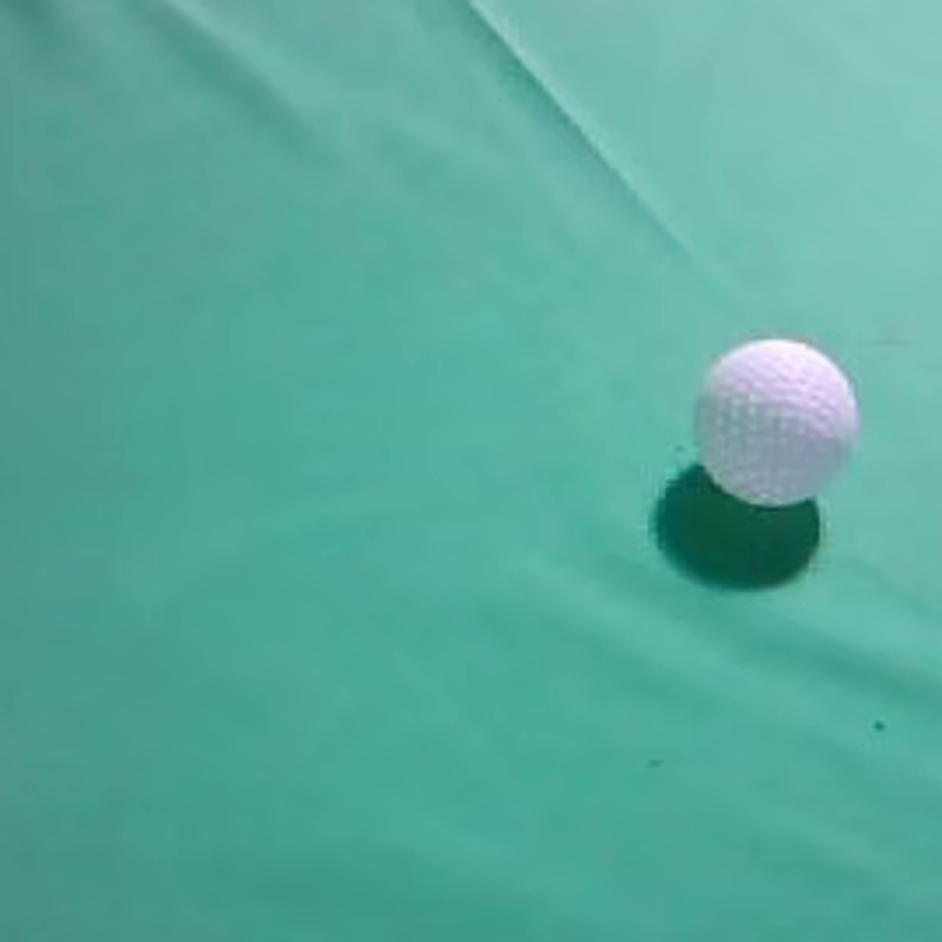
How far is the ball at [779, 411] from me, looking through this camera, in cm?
40.5 cm.
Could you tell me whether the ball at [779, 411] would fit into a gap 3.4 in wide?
Yes.
